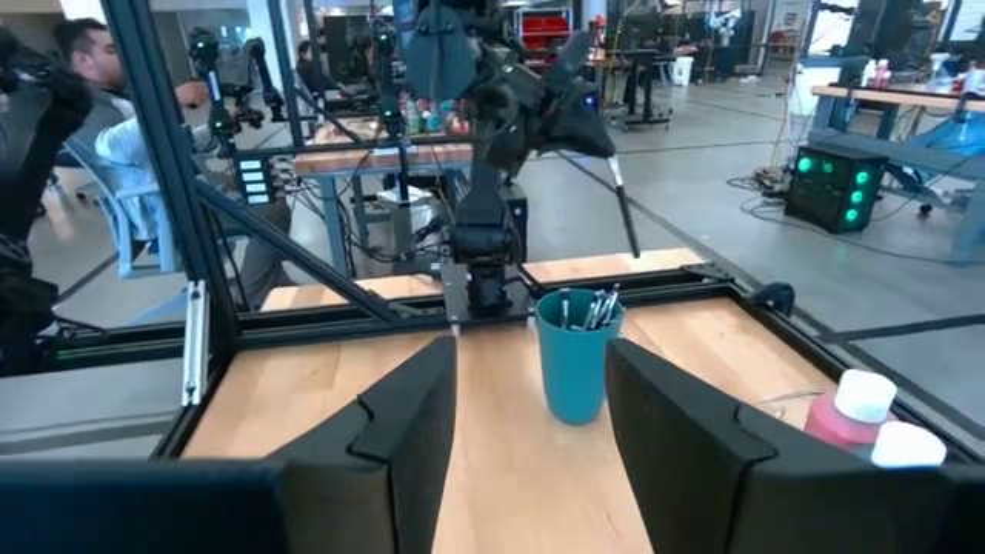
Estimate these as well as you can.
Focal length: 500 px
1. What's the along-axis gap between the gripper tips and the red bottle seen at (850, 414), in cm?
16.7 centimetres
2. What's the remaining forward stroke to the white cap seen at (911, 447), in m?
0.119 metres
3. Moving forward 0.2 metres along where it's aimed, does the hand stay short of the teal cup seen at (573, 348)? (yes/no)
yes
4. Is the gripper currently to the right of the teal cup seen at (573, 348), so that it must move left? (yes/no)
no
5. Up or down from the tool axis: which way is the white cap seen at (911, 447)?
down
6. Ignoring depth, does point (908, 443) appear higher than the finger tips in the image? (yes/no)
no
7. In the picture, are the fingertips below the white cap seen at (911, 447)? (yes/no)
no
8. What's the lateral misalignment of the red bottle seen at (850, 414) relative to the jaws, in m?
0.217 metres right
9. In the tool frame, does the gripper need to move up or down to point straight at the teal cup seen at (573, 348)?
down
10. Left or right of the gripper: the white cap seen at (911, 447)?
right
